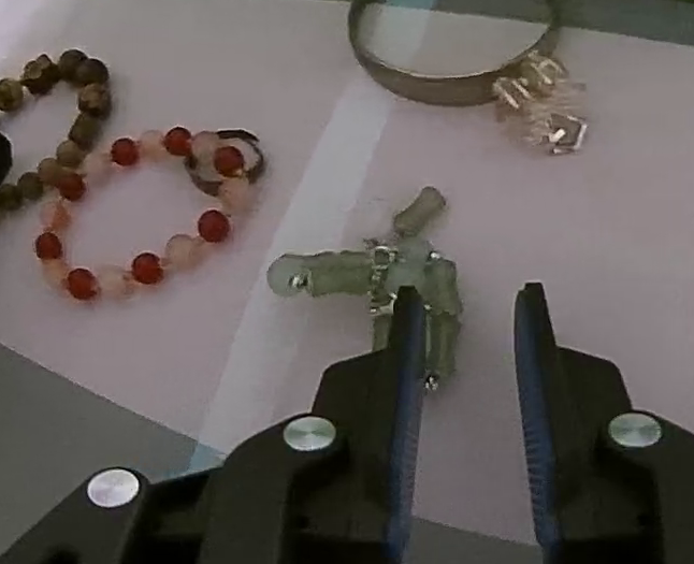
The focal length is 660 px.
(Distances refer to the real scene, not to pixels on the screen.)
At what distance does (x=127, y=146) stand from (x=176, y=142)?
0.058ft

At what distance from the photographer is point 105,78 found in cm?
19.7

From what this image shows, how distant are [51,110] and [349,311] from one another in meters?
0.128

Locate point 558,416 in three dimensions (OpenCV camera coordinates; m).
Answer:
(0.026, 0.018, 0.082)

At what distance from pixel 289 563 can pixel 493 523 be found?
0.223ft

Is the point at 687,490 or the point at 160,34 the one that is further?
the point at 160,34

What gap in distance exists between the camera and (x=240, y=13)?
19.8 cm

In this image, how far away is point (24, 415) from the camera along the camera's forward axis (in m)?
0.156

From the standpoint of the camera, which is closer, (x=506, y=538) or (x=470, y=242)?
(x=506, y=538)

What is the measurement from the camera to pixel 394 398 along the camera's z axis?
0.292ft

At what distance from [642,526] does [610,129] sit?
11.0 cm

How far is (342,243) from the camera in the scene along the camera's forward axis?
0.155m

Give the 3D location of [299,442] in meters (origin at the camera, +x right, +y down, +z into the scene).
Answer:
(-0.006, 0.020, 0.081)

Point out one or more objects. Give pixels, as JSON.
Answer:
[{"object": "metal bangle", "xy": [451, 84]}]

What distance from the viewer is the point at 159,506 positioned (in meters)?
0.078

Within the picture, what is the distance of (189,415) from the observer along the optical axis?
5.76 inches

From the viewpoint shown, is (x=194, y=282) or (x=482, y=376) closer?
(x=482, y=376)

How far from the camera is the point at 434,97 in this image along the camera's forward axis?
6.39 inches
